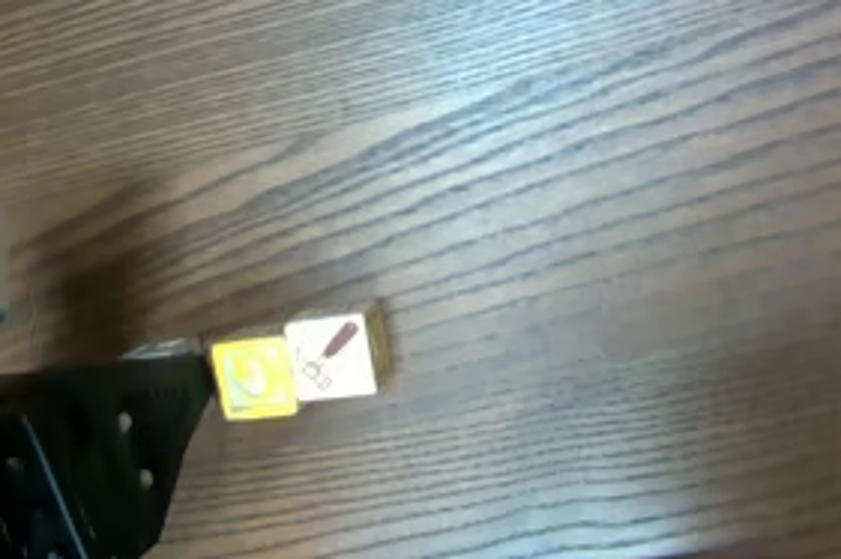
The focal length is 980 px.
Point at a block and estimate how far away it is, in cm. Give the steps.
Location: (249, 357)
Endpoints: (245, 335), (263, 417)
Apparent span = √((263 − 245)² + (417 − 335)²) = 84 px
Actual span ≈ 3.2 cm
Distance from the camera = focal length × actual span ÷ apparent span = 980 × 3.2 ÷ 84 = 37.3 cm
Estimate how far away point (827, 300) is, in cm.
33.0
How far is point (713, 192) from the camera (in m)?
0.334
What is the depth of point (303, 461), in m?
0.395
